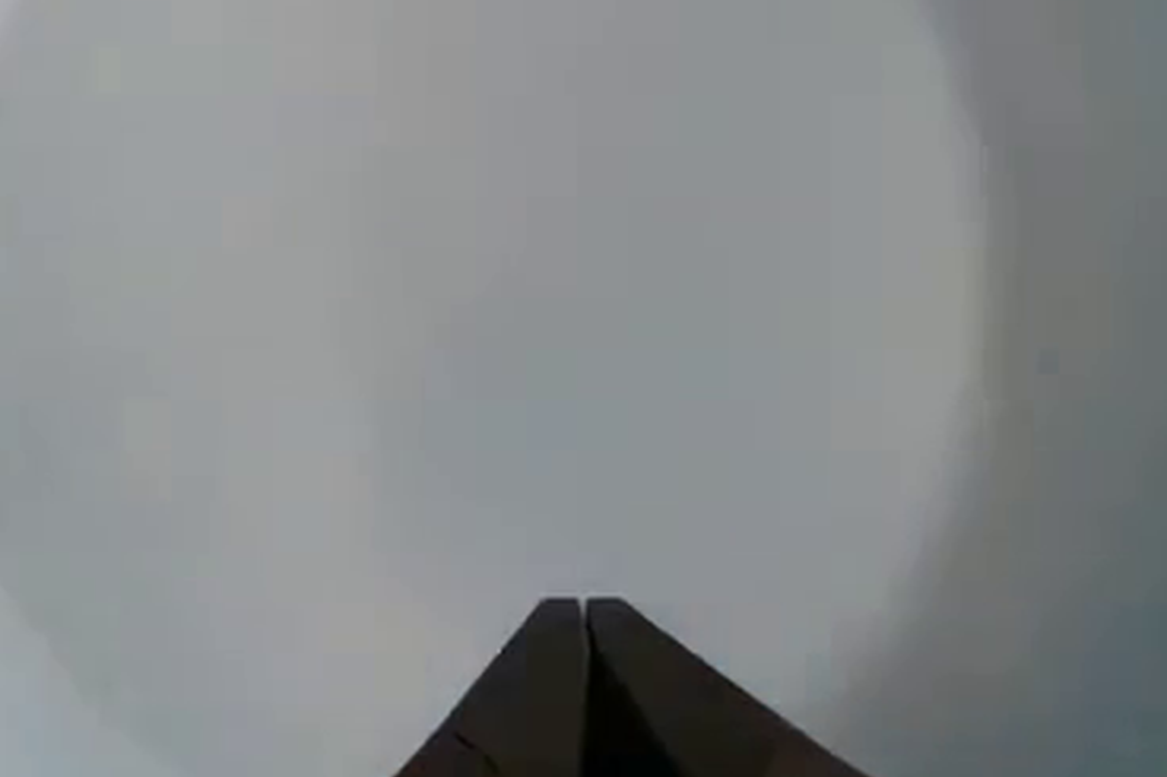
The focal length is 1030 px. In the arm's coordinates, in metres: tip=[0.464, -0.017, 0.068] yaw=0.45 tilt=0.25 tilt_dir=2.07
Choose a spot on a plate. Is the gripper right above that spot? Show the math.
Plate: at (417, 274)
Going straight down, the gripper lands at: (557, 530)
Error right in the image ≈ -0.023 m
Error up in the image ≈ 0.044 m
Image right, in the arm's axes = (cos(yaw), sin(yaw)) = (cos(0.45), sin(0.45)) = (0.900, 0.435)
Image up, in the arm's axes = (-sin(yaw), cos(yaw)) = (-0.435, 0.900)
Move = error right × image right + error up × image up = -0.023 × (0.900, 0.435) + 0.044 × (-0.435, 0.900) = (-0.040, 0.030) m
Target = tip + move = (0.464, -0.017) + (-0.040, 0.030) = (0.424, 0.013) m
Length of the move = √((-0.040)² + 0.030²) = 0.050 m
Lined up (within 0.02 m)? 0.050 ≥ 0.02, so no
